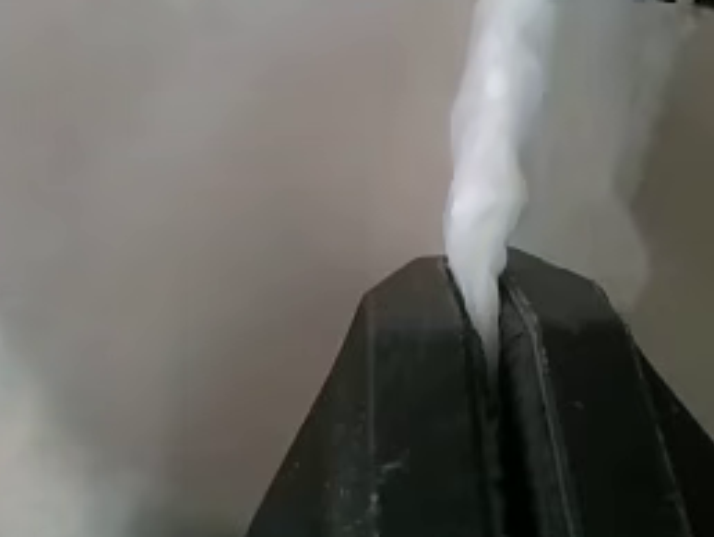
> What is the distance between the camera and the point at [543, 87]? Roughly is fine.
It's 10 centimeters away.
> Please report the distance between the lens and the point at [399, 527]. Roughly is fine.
Depth: 6 centimeters.
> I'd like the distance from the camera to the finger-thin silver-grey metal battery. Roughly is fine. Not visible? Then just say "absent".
absent
